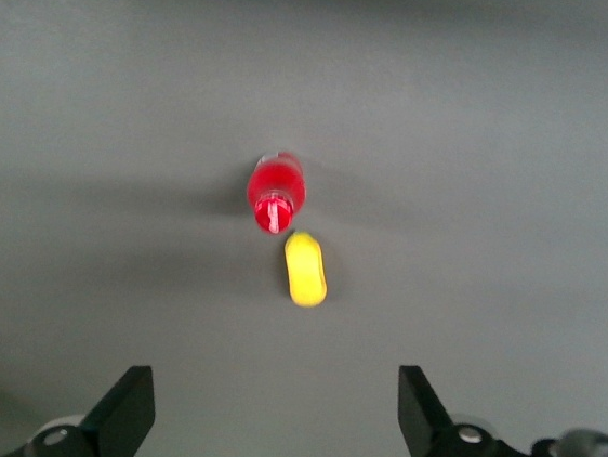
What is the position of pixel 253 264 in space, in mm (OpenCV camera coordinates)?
(-60, 43, 495)

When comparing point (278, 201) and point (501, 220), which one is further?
point (501, 220)

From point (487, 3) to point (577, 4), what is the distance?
95 mm

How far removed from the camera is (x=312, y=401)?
556 mm

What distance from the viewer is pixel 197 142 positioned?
45.0cm

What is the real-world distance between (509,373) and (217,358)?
0.39m

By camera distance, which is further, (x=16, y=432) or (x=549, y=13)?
(x=16, y=432)

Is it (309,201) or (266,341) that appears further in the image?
(266,341)

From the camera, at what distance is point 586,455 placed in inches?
3.48

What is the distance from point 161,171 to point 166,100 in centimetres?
7.6

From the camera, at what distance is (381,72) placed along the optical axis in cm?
44.1

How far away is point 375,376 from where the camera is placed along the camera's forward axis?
55.0 cm

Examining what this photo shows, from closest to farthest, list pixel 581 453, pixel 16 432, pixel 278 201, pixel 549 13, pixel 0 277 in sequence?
1. pixel 581 453
2. pixel 278 201
3. pixel 549 13
4. pixel 0 277
5. pixel 16 432

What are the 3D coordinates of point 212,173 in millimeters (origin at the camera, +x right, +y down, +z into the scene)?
(-102, -61, 461)

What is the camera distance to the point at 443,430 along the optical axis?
0.10 meters

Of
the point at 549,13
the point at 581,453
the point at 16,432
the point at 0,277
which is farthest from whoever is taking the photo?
the point at 16,432

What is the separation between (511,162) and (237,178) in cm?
31.1

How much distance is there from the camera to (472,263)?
0.51 meters

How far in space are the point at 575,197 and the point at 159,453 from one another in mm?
630

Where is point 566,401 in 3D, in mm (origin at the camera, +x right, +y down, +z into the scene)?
(366, 241, 581)

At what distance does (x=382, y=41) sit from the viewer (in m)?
0.43

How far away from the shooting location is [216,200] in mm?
470

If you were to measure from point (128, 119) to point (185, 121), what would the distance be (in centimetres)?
6.1
